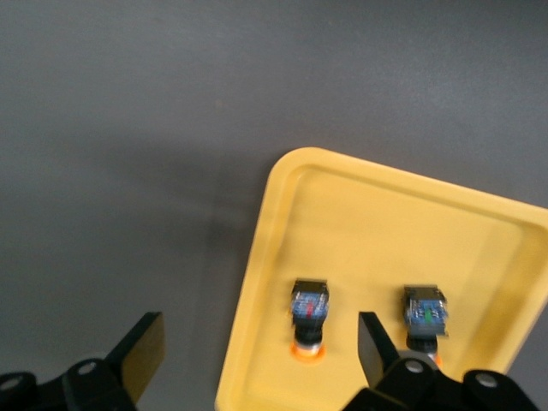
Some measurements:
The z-distance from the camera to the spot at (494,232) is 0.307 meters.
Looking at the spot at (438,227) and the spot at (145,327), the one further back is the spot at (438,227).
The camera sees the spot at (253,41) at a depth of 0.288 meters.
The image puts the spot at (92,175) at a depth of 0.344 meters.
Of the spot at (246,54) and the spot at (48,152), nearest the camera position is the spot at (246,54).
